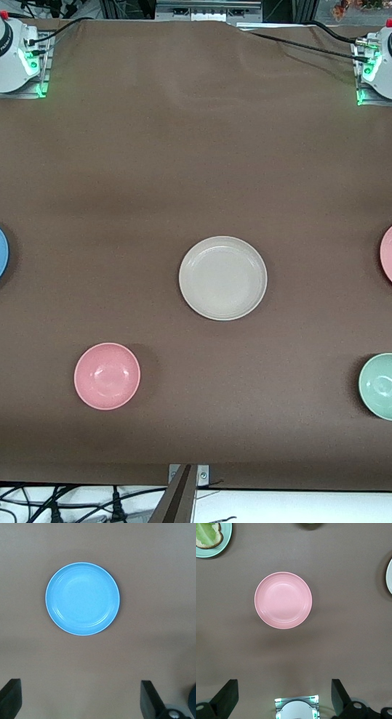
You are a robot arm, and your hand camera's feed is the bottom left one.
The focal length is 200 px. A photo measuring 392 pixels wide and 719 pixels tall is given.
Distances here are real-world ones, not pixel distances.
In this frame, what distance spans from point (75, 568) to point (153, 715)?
468 mm

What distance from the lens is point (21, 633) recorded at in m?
0.598

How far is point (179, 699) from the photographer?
65.2 cm

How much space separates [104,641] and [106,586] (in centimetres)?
16.1

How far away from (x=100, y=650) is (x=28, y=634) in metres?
0.219

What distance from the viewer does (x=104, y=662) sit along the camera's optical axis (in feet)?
2.037

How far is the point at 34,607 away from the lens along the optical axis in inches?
22.66

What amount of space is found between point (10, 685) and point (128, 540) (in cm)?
48.2

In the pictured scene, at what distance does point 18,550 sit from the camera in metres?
0.532

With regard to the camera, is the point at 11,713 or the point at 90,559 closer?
the point at 11,713

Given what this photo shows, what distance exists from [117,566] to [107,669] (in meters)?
0.307

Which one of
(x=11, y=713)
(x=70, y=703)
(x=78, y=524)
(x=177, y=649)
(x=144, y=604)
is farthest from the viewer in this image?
(x=70, y=703)

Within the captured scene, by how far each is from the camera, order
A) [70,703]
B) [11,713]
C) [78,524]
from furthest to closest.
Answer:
[70,703]
[78,524]
[11,713]

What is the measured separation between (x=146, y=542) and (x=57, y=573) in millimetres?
247

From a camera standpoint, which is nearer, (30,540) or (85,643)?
(30,540)

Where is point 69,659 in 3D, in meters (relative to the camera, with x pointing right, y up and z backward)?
(-0.085, -0.116, -0.620)

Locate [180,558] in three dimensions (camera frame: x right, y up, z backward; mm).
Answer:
(220, 167, -533)

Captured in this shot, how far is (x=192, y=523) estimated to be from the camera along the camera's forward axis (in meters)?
0.508

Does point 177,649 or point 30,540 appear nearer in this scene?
point 30,540

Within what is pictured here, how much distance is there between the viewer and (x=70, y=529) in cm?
51.6

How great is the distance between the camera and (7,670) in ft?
2.077

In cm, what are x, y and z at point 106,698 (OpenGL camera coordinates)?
(2.7, -24.7, -65.6)

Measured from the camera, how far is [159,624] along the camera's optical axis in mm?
585
